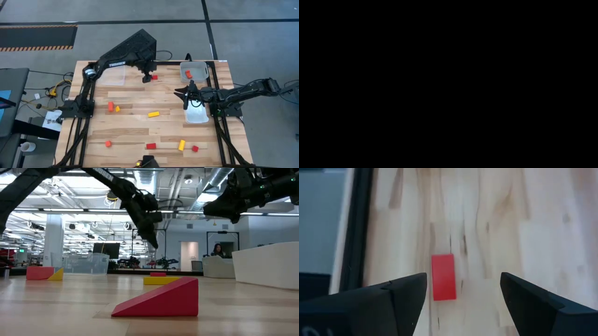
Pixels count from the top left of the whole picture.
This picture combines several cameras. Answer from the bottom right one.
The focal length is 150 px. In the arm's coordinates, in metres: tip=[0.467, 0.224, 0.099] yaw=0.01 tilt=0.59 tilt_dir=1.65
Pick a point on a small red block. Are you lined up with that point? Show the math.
Small red block: pixel (443, 276)
Spot straight below the gripper: (461, 284)
Gap right in the image: about -0.024 m
Gap up in the image: about 0.010 m
Image right, in the arm's axes = (cos(yaw), sin(yaw)) = (cos(0.01), sin(0.01)) = (1.000, 0.010)
Image up, in the arm's axes = (-sin(yaw), cos(yaw)) = (-0.010, 1.000)
Move = gap right * image right + gap up * image up = -0.024 * (1.000, 0.010) + 0.010 * (-0.010, 1.000) = (-0.024, 0.010) m
New position = tip + move = (0.467, 0.224) + (-0.024, 0.010) = (0.443, 0.234) m
Distance to move = sqrt((-0.024)^2 + 0.010^2) = 0.026 m
Lined up (within 0.02 m)? 0.026 >= 0.02, so no
